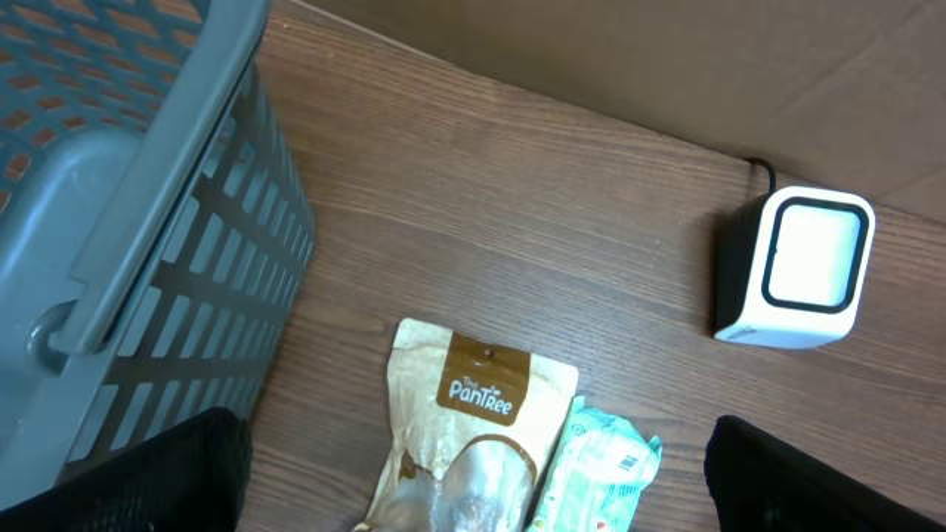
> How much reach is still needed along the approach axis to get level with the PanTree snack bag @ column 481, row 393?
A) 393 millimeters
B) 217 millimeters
B)
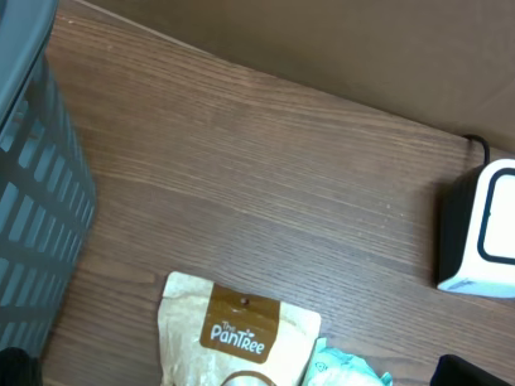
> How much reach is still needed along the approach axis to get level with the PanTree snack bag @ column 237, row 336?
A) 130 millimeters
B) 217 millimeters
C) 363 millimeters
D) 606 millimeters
B)
